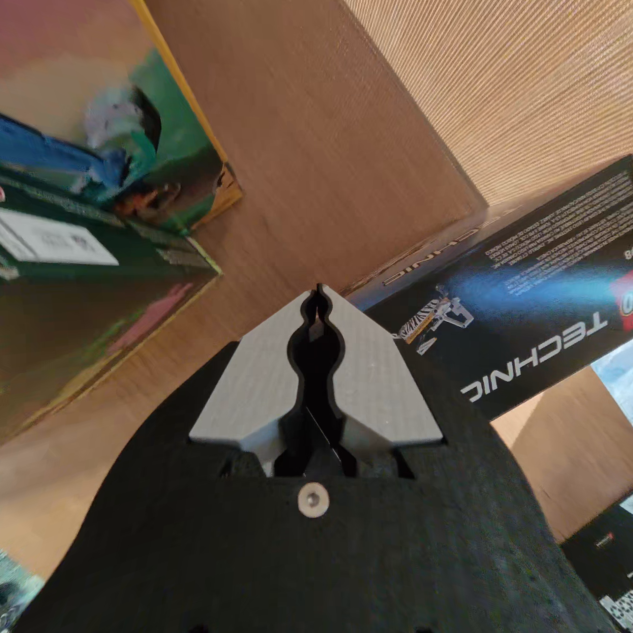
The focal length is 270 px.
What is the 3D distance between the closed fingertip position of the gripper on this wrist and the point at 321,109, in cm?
19.9

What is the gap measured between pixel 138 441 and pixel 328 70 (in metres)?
0.32

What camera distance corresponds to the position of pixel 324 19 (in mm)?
235

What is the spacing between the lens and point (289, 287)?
26.4cm

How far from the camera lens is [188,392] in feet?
0.24

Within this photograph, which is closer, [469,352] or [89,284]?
[89,284]

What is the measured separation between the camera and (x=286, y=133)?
0.805 feet

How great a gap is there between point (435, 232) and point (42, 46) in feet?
0.90

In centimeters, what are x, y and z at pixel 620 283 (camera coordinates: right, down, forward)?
(14.4, -1.6, 12.6)

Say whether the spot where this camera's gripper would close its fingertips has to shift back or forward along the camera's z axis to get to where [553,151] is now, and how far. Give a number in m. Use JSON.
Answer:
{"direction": "forward", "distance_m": 0.052}

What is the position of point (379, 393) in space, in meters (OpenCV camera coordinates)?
(0.018, 0.022, 0.076)

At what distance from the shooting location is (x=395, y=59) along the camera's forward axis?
0.25 metres

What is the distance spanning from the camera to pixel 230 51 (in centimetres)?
23.2

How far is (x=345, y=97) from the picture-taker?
24.6cm

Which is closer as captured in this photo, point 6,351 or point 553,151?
point 6,351

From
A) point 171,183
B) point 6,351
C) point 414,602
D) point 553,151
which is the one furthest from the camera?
point 553,151

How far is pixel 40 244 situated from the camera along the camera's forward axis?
0.07 metres

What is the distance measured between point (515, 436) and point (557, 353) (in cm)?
24.5

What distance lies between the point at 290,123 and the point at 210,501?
0.29m

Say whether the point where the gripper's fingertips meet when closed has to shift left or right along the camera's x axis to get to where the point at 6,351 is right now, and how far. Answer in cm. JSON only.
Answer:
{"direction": "left", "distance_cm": 9.7}

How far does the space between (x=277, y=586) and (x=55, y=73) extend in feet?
0.45

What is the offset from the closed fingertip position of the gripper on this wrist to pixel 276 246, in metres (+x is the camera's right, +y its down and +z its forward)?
(-0.039, -0.053, 0.105)

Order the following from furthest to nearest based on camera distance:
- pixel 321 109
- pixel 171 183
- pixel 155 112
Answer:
pixel 321 109, pixel 171 183, pixel 155 112

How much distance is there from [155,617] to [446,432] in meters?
0.06

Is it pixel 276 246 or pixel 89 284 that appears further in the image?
pixel 276 246

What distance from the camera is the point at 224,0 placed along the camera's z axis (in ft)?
0.74

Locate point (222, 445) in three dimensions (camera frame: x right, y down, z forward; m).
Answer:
(-0.022, 0.030, 0.063)
